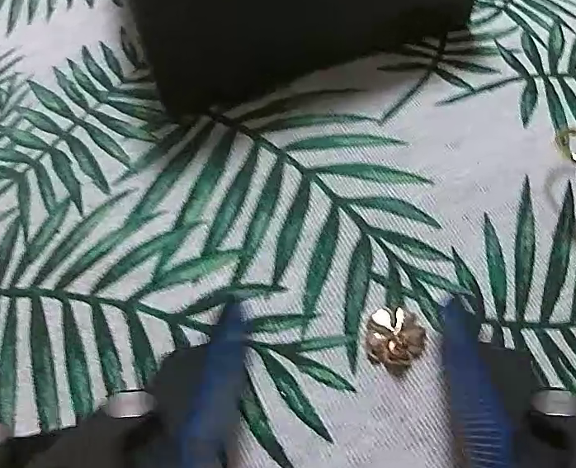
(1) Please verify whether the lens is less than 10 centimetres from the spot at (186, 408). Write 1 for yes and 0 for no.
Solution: 1
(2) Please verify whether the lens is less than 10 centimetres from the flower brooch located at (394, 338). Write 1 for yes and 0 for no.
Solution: 0
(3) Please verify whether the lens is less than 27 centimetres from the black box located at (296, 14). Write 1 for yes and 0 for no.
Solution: 1
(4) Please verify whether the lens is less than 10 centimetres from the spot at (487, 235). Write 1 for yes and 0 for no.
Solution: 0
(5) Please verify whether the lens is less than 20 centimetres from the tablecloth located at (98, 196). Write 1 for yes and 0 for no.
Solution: 1
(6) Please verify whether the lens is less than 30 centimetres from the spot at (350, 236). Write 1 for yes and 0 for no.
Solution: 1
